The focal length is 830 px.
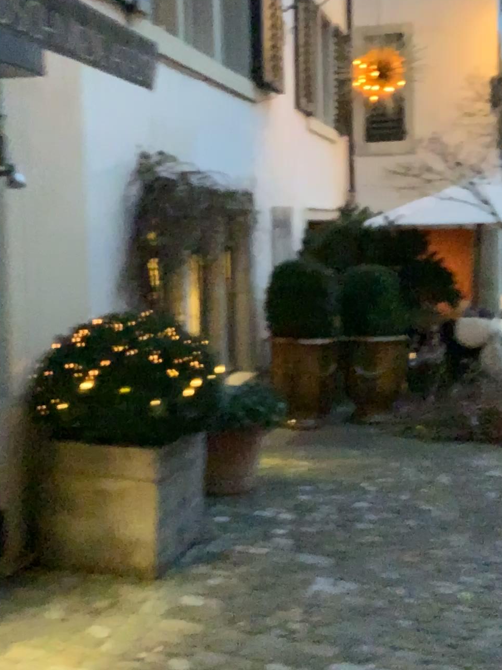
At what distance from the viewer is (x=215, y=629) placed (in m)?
3.10

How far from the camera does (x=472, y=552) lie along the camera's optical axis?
4.00 m

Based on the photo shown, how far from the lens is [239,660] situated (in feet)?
9.40

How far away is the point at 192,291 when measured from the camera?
4.88 metres

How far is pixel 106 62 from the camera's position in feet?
9.22

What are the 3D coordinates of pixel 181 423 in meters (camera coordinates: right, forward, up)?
(-0.31, 3.68, -0.39)

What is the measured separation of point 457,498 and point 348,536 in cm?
105

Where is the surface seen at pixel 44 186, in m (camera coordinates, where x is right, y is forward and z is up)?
(-0.99, 3.95, 0.71)

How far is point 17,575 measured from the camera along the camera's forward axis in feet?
11.8

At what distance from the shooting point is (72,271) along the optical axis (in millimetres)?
4246

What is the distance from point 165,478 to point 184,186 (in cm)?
180

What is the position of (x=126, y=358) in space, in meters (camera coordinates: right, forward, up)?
(-0.54, 3.63, -0.10)

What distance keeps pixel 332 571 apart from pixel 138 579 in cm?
84

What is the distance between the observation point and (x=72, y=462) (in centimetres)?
370

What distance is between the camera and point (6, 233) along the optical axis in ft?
12.0
